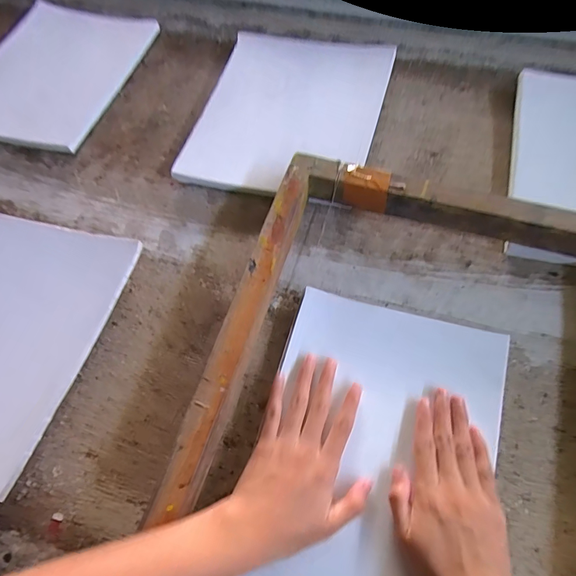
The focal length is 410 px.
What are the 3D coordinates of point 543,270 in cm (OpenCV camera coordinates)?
(27.5, -1.9, 44.1)

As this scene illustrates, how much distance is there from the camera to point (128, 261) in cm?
44.6

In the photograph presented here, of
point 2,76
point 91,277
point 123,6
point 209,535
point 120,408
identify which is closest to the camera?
point 209,535

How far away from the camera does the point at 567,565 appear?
1.055 feet

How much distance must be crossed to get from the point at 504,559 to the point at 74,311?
44.4 centimetres

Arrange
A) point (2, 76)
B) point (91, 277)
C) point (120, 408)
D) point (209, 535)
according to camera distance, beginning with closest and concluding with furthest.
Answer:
point (209, 535) → point (120, 408) → point (91, 277) → point (2, 76)

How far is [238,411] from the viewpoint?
1.280 ft

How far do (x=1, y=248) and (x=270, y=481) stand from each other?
0.398 m

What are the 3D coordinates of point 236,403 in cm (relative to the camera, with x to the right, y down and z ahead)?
(-4.9, 11.0, 39.1)

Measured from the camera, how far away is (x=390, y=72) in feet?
1.905

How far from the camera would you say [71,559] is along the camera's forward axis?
0.253 m

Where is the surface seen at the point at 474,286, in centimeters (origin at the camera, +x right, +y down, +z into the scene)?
(19.9, -0.2, 43.7)

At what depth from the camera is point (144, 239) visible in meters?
0.485

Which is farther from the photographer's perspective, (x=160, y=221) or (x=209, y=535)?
(x=160, y=221)

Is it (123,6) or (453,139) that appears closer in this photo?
(453,139)

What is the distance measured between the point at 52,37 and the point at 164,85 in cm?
20.5

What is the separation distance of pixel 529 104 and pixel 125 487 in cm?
62.8

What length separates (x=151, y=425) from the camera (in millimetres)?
390

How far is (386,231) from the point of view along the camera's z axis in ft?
1.553

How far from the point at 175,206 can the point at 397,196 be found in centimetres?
26.5

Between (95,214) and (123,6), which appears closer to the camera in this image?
(95,214)

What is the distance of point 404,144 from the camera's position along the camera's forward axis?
531 mm

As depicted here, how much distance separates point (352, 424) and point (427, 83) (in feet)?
1.581
